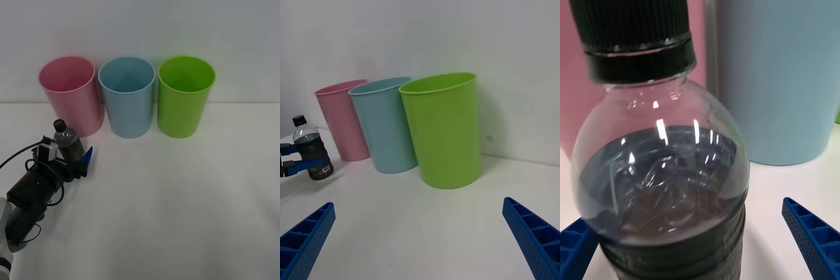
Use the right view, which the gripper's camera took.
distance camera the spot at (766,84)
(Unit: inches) approx. 8.5 in
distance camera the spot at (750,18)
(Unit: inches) approx. 7.6 in
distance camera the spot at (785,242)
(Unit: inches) approx. 7.5 in
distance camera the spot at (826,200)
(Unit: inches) approx. 8.8 in
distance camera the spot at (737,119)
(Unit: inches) approx. 10.1 in
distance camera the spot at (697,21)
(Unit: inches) approx. 6.6 in
